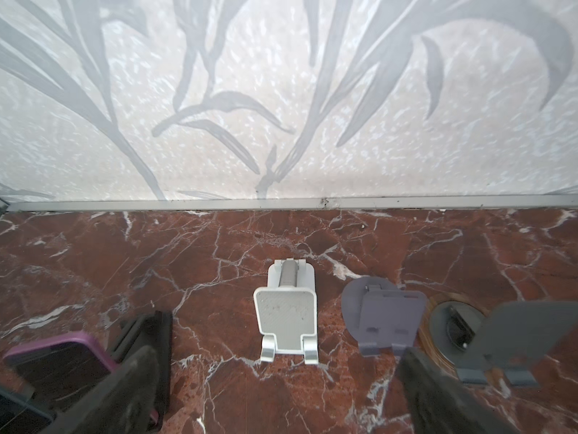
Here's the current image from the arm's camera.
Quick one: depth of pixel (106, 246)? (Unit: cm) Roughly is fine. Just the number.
41
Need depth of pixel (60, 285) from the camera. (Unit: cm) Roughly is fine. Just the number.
38
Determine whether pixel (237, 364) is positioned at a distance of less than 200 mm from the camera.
no
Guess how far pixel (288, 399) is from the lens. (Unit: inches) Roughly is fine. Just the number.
11
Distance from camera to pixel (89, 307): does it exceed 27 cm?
yes
